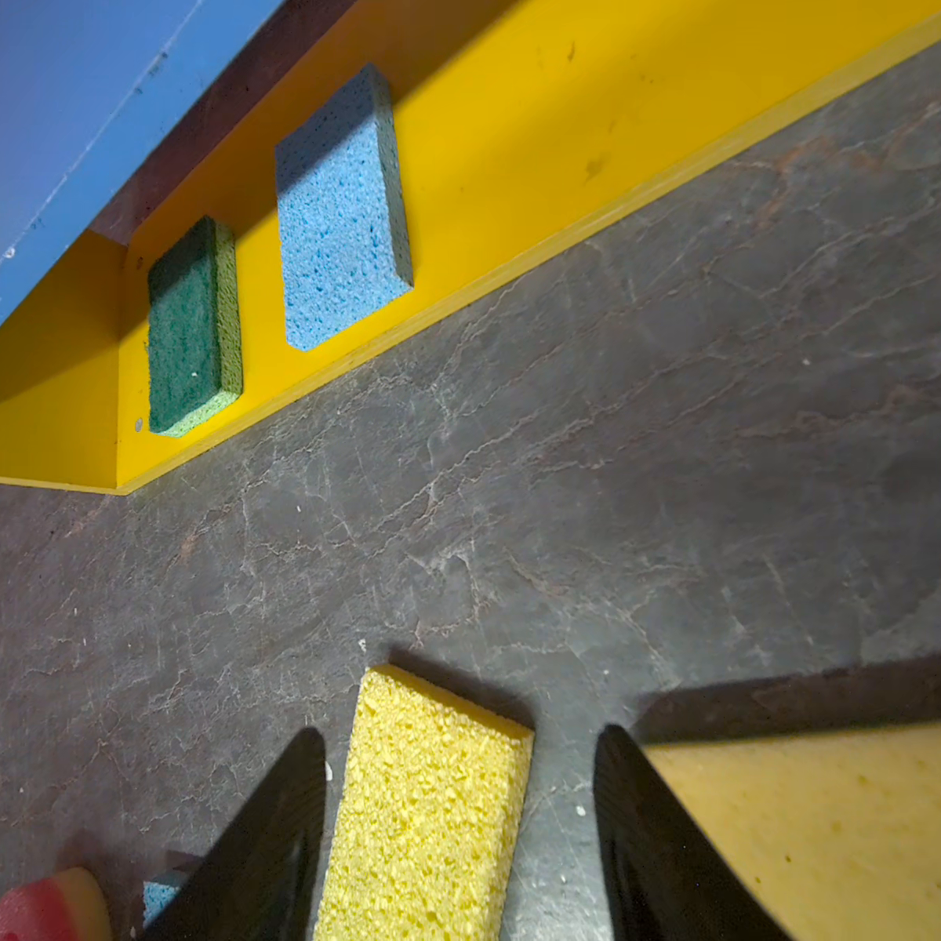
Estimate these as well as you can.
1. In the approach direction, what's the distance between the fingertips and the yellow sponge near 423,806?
About 0.061 m.
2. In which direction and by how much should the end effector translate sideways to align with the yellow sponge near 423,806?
0.008 m left.
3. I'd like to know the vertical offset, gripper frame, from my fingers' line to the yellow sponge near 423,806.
0.113 m down.
